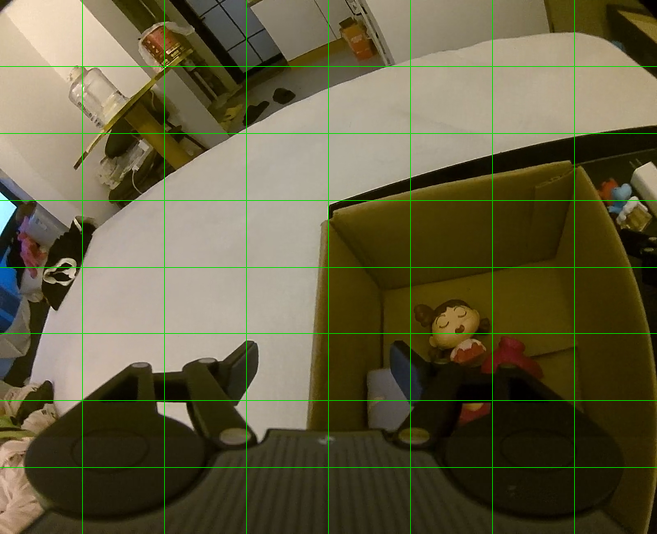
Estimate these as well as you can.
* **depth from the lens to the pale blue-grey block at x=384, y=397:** 154 mm
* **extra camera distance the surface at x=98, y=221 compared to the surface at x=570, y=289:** 1071 mm
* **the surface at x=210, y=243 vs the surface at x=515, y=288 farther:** The surface at x=210, y=243
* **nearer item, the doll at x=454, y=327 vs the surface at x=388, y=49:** The doll at x=454, y=327
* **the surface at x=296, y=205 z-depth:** 362 mm
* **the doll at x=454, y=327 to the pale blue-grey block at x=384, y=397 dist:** 56 mm
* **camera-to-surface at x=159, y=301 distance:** 404 mm
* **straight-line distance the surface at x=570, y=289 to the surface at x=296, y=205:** 301 mm
